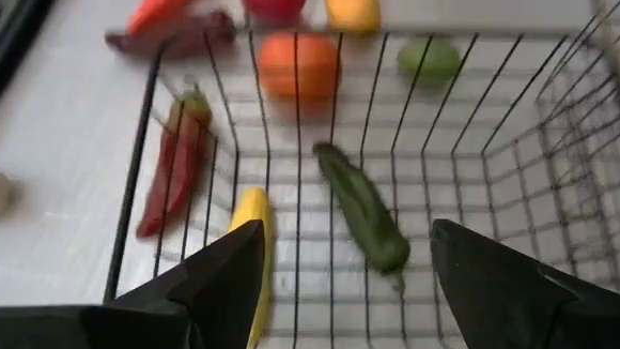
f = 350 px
estimated depth of the surface at (x=181, y=52) - 33.8 cm
range to the surface at (x=499, y=262) - 7.4 cm
camera range to the surface at (x=492, y=320) - 7.5 cm
the surface at (x=110, y=99)–the surface at (x=492, y=320) distance - 36.8 cm
the surface at (x=539, y=321) range from camera - 6.1 cm
the surface at (x=292, y=169) distance to camera - 31.3 cm
the surface at (x=531, y=177) range from camera - 31.0 cm
